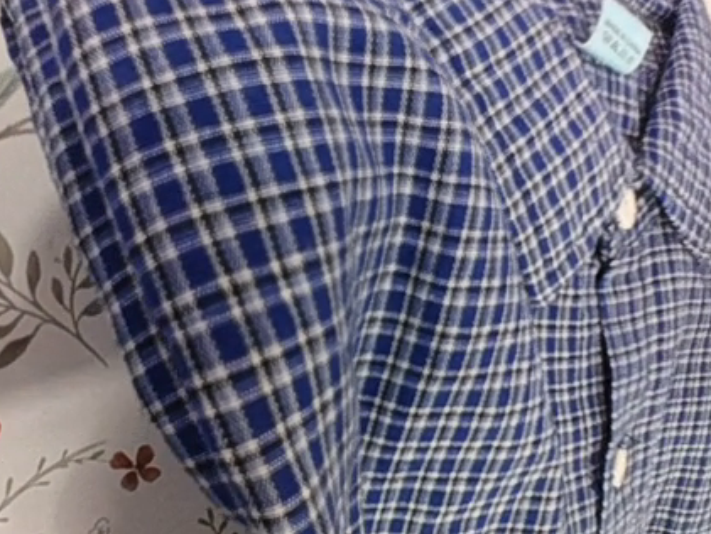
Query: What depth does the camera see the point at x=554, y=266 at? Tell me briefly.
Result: It's 141mm away.
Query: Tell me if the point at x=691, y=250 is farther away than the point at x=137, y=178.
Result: Yes
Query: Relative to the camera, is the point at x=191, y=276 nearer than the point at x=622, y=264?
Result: Yes
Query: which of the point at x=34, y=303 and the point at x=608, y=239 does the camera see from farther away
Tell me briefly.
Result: The point at x=608, y=239 is further.
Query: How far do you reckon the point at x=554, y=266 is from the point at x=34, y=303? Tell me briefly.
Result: That's roughly 127mm.
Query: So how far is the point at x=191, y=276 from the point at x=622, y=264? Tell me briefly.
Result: 135mm or so.
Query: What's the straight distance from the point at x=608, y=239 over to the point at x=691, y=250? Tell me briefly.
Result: Best guess: 51mm.
